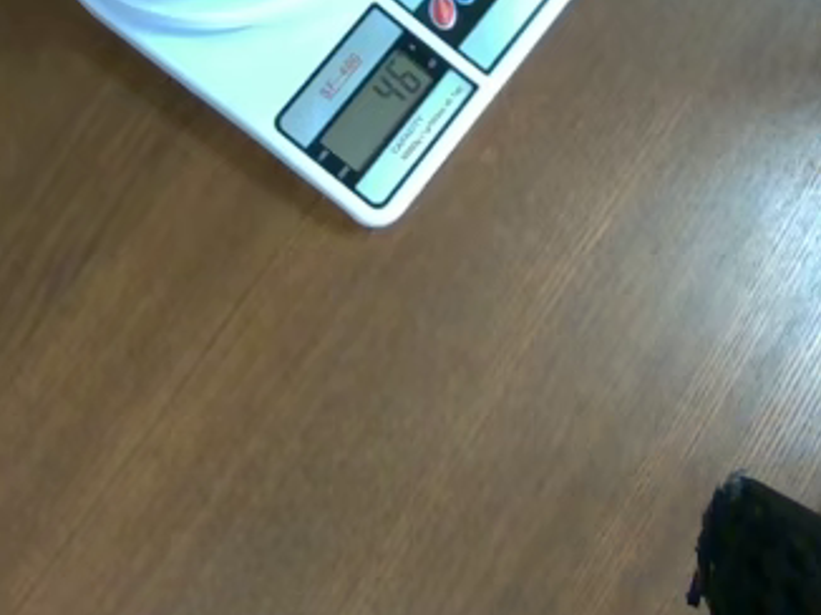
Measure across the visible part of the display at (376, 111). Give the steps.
Physical size ≈ 5.2 cm
Endpoints: (338, 158), (417, 62)
Apparent size = √((417 - 338)² + (158 - 62)²) = 124 px
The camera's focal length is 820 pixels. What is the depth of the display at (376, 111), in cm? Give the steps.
Distance from the camera = focal length · physical size / apparent size = 820 · 5.2 / 124 = 34.4 cm
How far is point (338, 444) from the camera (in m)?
0.321
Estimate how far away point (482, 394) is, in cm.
32.6
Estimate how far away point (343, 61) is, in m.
0.332
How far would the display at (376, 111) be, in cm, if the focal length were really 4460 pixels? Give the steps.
Distance from the camera = focal length · physical size / apparent size = 4460 · 5.2 / 124 = 187.0 cm
